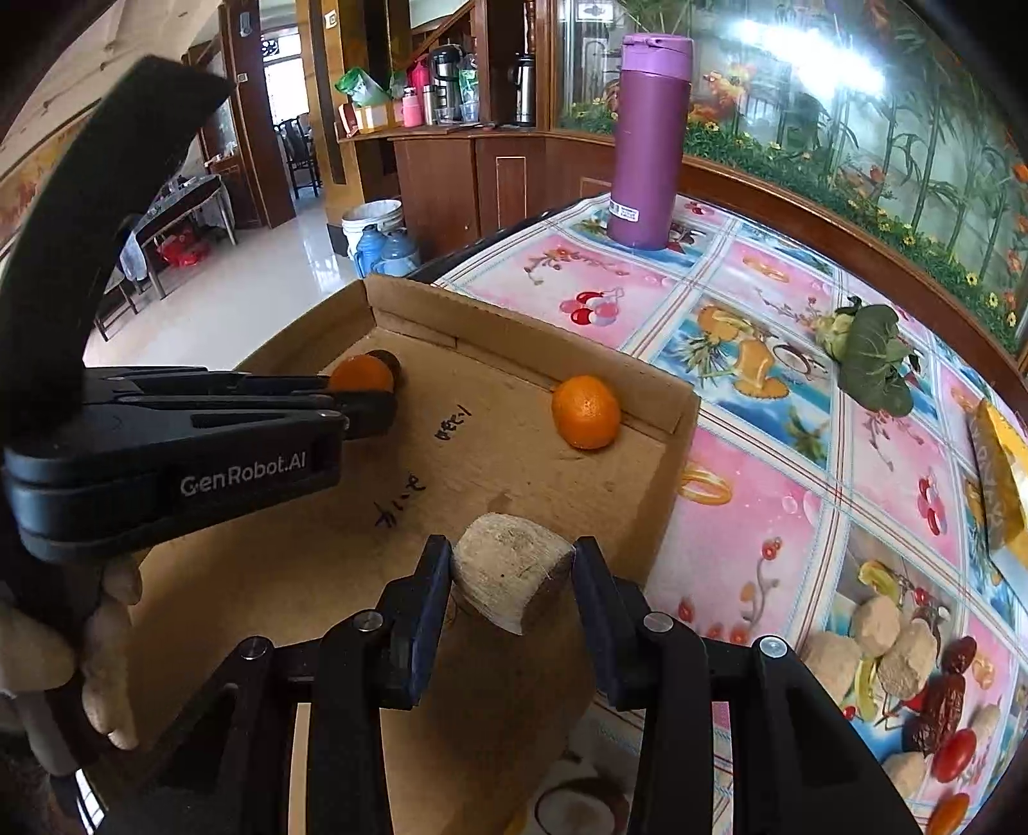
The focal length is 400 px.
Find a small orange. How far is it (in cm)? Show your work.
Pixel: (586, 413)
Edges: (577, 376), (595, 449)
Size in the image = √((595 - 577)² + (449 - 376)²) = 75 px
Real size ≈ 3.2 cm
Distance from the camera = focal length × real size / size in the image = 400 × 3.2 / 75 = 17.1 cm
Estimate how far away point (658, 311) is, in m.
0.254
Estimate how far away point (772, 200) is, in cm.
73.5
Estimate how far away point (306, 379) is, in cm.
15.7
